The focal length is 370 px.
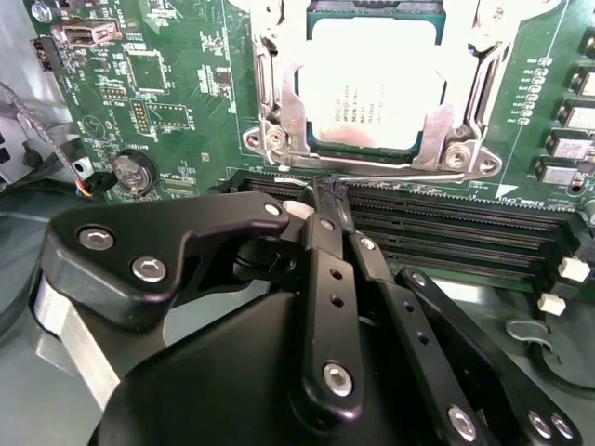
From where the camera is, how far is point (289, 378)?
6.7cm

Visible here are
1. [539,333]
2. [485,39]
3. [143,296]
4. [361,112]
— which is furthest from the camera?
[539,333]

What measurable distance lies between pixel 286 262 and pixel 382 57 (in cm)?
7.2

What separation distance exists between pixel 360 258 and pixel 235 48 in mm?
90

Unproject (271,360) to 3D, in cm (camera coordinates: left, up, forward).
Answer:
(0.5, -2.6, 6.9)

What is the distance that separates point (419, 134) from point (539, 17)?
4.6 centimetres

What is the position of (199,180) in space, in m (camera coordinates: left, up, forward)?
(0.048, 0.020, 0.182)

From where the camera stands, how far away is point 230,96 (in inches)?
5.88

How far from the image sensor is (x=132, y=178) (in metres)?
0.185

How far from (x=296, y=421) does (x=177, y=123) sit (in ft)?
0.460

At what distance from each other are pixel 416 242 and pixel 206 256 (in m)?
0.104

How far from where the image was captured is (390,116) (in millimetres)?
128

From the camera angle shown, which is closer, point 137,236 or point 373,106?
point 137,236

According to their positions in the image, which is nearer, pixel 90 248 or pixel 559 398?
pixel 90 248

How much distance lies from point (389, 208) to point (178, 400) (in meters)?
0.125

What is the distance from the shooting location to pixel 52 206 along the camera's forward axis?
9.20 inches

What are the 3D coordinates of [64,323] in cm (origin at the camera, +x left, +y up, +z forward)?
(4.5, -2.0, 7.1)

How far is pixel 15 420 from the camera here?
133 mm

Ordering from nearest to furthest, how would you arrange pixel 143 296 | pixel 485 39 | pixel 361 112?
pixel 143 296 → pixel 485 39 → pixel 361 112

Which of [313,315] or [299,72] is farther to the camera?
[299,72]

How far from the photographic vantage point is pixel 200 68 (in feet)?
0.477

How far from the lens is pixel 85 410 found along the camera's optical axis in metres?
0.135

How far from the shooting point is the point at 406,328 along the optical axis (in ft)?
0.284
